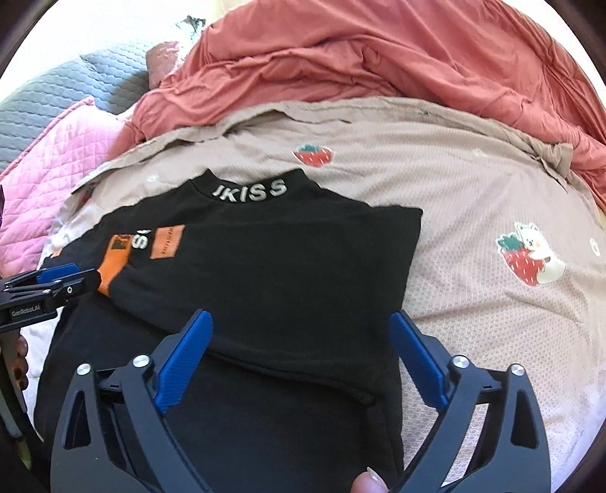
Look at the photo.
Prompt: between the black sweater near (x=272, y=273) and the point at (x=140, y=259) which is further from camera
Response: the point at (x=140, y=259)

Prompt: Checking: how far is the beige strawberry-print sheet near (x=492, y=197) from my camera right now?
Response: 21 cm

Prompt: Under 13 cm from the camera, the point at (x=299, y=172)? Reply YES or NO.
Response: NO

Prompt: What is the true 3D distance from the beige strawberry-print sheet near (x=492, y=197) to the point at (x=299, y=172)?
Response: 25 cm

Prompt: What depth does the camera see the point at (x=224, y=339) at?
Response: 16 cm

